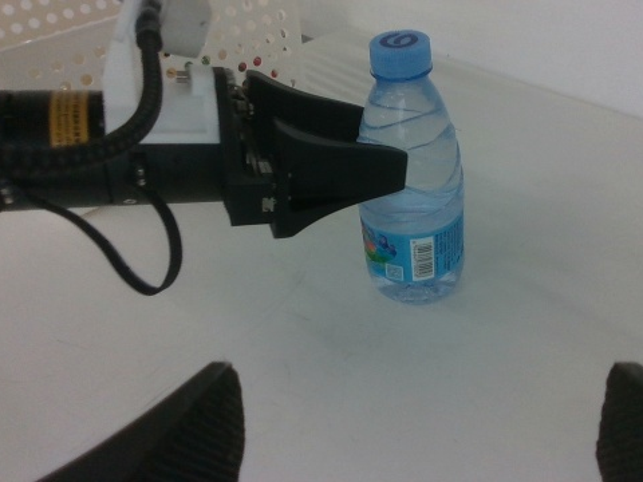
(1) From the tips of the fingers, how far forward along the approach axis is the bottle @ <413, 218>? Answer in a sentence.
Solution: Measured along the approach axis, the fingertips are short of the bottle @ <413, 218> by 0.218 m.
